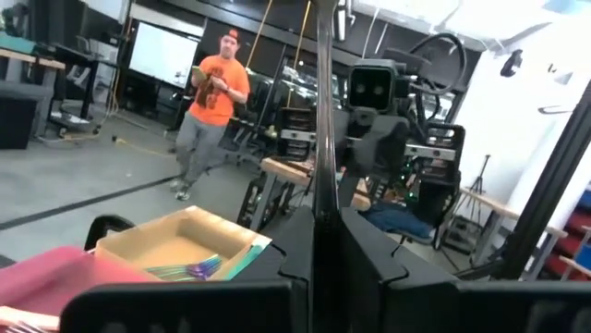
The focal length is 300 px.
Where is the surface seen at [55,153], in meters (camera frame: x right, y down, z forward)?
(-2.425, -0.162, 2.954)

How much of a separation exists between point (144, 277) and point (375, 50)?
5.049 meters

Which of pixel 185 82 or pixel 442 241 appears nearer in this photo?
pixel 442 241

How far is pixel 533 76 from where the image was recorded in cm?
400.2

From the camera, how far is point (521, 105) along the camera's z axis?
4.060 meters

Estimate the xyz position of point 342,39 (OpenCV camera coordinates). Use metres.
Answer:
(0.698, -2.084, 4.784)

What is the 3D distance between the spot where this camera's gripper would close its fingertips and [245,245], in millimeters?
618

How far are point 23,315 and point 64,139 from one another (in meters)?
3.839

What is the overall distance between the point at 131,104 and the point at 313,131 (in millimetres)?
6011

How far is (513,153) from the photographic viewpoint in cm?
400.1

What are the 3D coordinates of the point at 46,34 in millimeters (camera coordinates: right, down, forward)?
(-2558, -1365, 3005)

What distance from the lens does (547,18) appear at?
11.689 ft

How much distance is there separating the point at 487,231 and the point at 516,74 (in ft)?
7.562

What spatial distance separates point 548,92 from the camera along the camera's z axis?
3.833m

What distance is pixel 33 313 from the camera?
15.29 inches

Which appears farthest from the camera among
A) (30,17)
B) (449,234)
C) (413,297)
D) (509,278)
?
(449,234)

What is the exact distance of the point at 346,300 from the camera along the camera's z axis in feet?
0.294

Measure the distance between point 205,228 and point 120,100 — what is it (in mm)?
5629

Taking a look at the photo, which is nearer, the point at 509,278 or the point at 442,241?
the point at 509,278

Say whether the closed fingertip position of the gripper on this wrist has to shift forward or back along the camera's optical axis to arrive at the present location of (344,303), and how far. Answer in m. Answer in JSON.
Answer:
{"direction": "back", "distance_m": 0.021}

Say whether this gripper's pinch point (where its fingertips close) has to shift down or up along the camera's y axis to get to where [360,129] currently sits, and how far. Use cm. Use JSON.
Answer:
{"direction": "up", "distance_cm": 5.9}

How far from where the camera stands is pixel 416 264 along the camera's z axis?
6.5cm

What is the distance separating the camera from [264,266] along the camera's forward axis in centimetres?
6.4

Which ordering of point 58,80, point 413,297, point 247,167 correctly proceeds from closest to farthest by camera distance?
point 413,297 → point 58,80 → point 247,167

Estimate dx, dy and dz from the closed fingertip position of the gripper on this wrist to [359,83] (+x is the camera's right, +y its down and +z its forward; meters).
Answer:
(0.052, -0.106, 0.195)

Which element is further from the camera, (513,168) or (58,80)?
(513,168)

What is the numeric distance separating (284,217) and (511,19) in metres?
3.818
